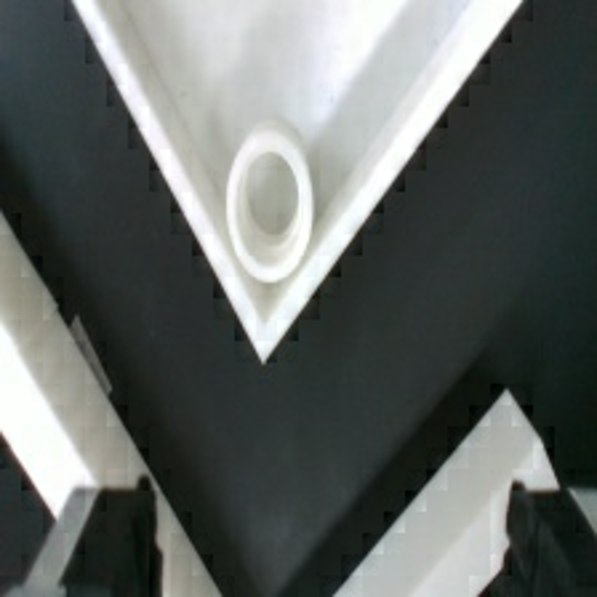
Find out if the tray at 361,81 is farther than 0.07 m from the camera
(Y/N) Y
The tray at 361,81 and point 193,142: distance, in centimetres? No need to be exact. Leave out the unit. 7
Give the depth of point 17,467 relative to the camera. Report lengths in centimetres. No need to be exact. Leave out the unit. 20
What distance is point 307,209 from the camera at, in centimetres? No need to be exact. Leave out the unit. 16
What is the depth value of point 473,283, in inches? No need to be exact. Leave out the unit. 8
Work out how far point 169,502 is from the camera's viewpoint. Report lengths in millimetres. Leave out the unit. 204
